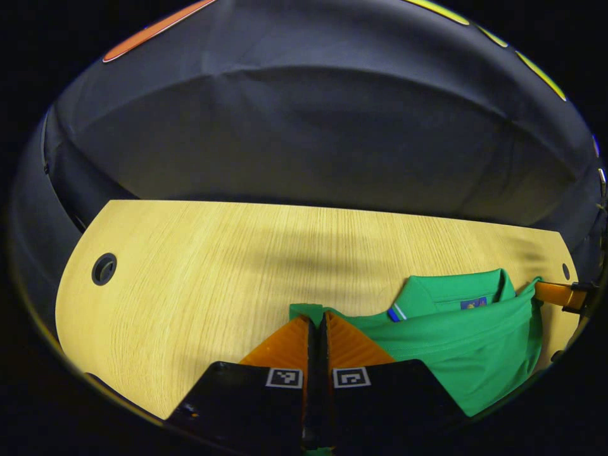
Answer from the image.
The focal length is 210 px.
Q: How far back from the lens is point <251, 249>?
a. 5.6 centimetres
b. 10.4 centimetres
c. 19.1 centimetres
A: c
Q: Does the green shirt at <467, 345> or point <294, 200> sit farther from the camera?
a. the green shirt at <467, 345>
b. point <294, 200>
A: b
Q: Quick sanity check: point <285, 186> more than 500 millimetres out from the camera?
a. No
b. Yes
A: a
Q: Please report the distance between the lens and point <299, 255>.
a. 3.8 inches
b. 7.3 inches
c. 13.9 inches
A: b
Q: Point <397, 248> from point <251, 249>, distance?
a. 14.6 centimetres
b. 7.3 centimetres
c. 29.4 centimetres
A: a
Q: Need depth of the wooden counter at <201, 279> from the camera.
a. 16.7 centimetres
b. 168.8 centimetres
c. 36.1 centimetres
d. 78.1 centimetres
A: a
